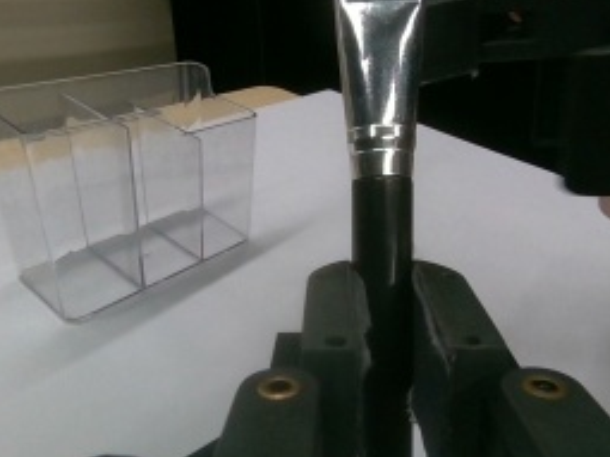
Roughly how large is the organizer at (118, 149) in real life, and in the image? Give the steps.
Physical size ~ 13.0 cm
Edges: (3, 213), (251, 140)
Apparent size = sqrt((251 - 3)**2 + (213 - 140)**2) = 259 px
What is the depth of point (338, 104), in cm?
58.4
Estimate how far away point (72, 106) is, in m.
0.25
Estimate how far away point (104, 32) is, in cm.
148.1
